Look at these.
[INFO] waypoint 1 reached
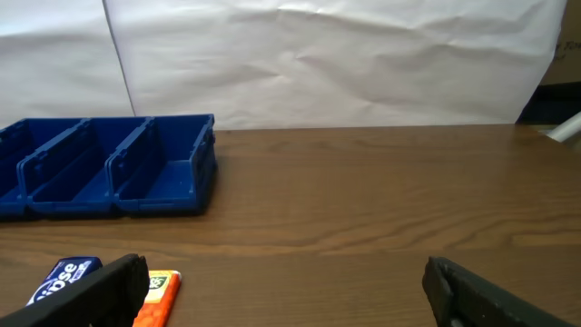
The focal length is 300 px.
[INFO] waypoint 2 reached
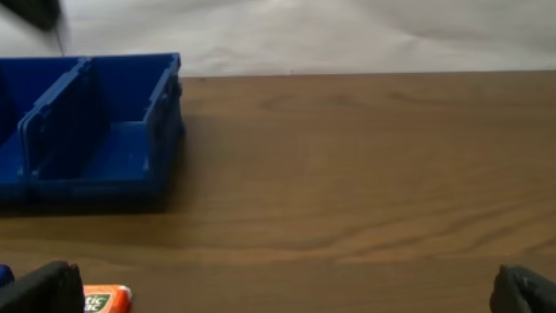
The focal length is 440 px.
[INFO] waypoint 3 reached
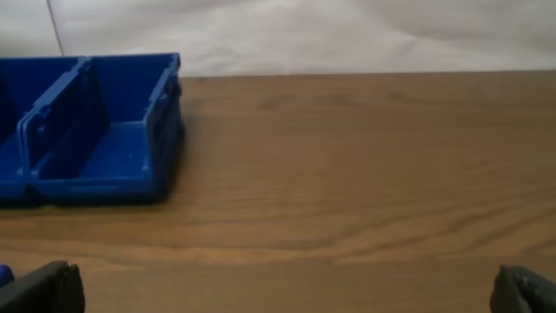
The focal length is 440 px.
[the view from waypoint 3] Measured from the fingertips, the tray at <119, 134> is 42.0 cm away.
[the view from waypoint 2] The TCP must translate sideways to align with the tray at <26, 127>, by 20.8 cm left.
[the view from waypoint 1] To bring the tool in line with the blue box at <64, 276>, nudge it left.
